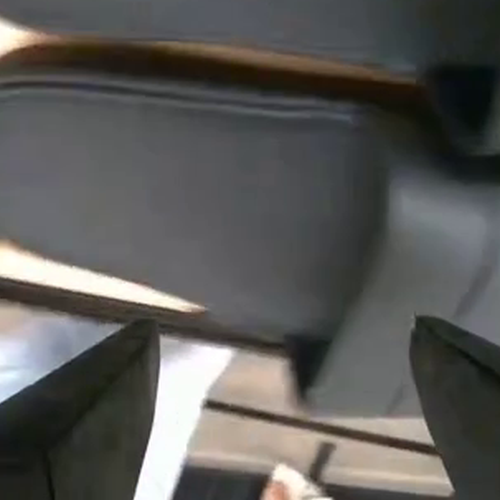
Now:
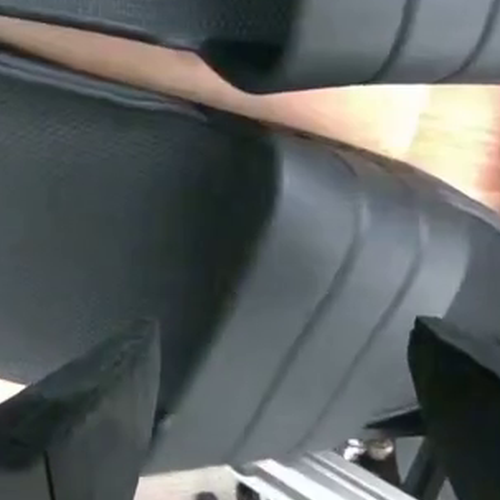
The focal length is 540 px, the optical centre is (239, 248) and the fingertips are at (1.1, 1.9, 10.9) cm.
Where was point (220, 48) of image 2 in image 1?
[436, 78]
